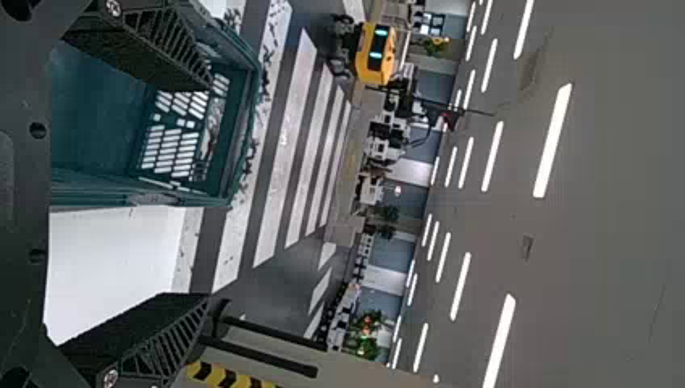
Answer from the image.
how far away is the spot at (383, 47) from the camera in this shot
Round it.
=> About 4.1 m
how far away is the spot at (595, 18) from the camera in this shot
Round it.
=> About 3.6 m
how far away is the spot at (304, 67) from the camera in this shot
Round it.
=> About 3.4 m
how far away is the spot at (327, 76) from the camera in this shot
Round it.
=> About 4.3 m
